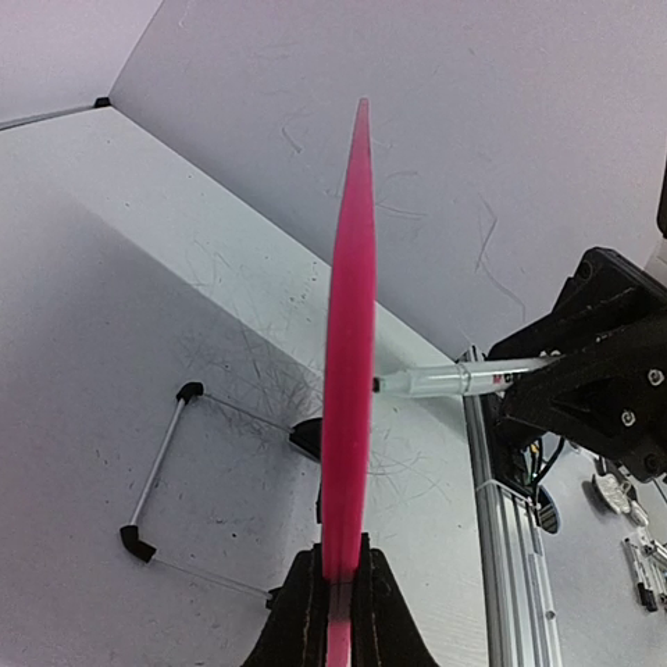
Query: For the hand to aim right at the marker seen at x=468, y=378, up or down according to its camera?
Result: Up.
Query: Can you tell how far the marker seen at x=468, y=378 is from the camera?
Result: About 14 cm.
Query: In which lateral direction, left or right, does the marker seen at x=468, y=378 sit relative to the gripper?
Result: Right.
